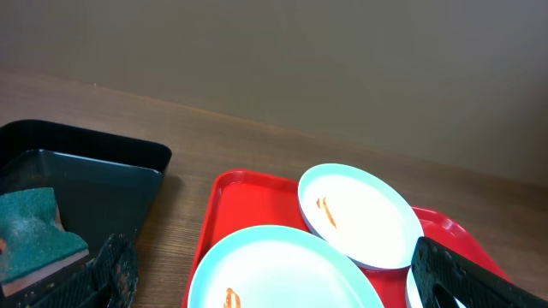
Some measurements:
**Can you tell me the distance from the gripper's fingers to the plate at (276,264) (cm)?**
22.1 cm

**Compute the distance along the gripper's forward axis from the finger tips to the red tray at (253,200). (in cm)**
24.6 cm

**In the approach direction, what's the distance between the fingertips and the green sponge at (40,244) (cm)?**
9.2 cm

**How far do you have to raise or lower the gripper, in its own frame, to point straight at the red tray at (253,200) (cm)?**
down 15.3 cm

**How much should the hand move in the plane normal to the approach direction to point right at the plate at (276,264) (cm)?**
right 0.3 cm, down 16.6 cm

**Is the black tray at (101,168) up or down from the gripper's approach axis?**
down

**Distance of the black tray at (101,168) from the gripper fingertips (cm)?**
34.0 cm

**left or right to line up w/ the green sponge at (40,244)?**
left

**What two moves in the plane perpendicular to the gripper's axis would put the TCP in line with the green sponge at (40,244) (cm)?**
left 18.4 cm, down 8.6 cm

